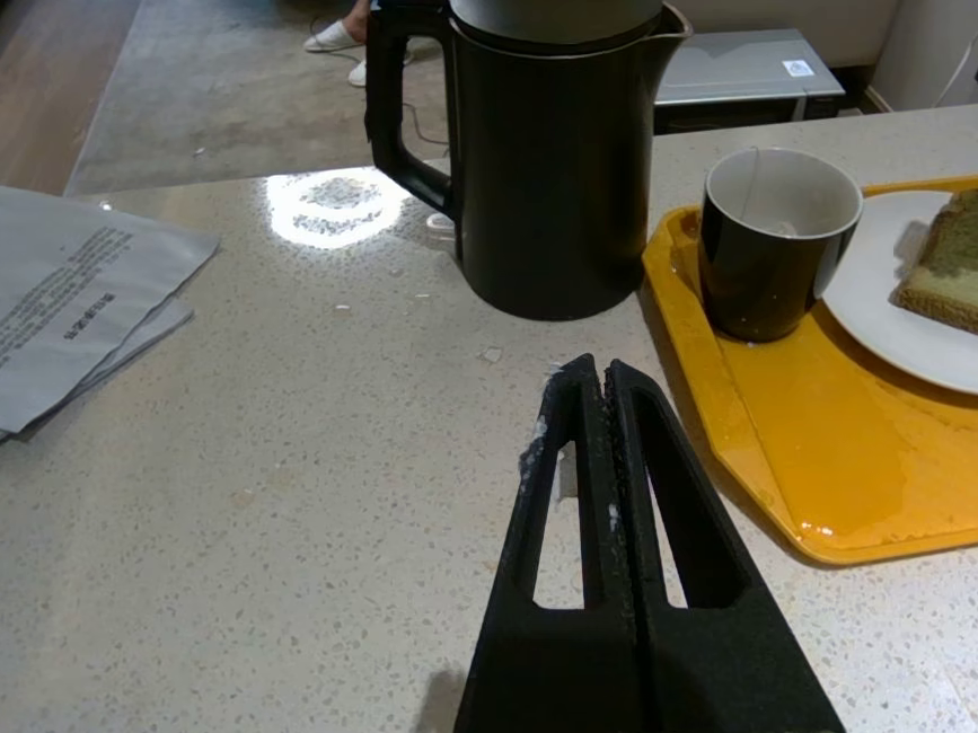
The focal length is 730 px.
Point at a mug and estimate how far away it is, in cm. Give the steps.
Location: (781, 199)
Opposite edges: (725, 332), (803, 152)
Apparent size = √((803 − 725)² + (332 − 152)²) = 196 px
Real size ≈ 12.0 cm
Depth = focal length × real size / apparent size = 730 × 12.0 / 196 = 44.7 cm
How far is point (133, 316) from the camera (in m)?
0.488
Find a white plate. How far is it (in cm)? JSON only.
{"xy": [941, 353], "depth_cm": 46.3}
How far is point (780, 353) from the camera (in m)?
0.475
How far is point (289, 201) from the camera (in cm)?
57.9
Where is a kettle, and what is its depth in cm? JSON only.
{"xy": [555, 63], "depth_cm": 36.5}
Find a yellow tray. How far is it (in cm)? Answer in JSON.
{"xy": [890, 466], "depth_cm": 41.9}
